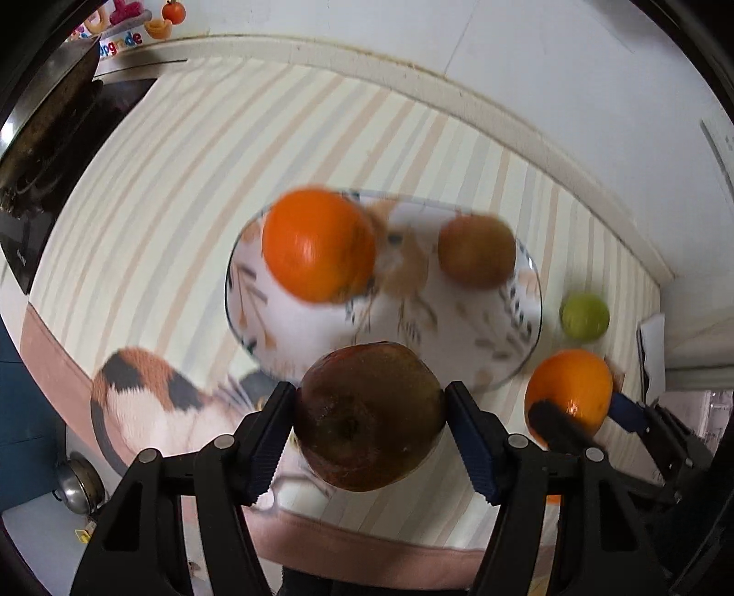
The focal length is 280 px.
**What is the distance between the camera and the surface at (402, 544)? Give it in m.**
0.207 metres

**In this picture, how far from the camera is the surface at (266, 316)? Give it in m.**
0.212 metres

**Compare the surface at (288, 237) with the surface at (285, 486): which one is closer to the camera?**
The surface at (288, 237)

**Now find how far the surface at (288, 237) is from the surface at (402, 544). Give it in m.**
0.292 metres

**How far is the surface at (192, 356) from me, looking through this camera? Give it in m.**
0.209 metres

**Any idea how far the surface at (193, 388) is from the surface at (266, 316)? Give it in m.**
0.097 metres

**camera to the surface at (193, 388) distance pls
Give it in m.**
0.205 metres

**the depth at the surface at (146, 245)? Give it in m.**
0.214 metres

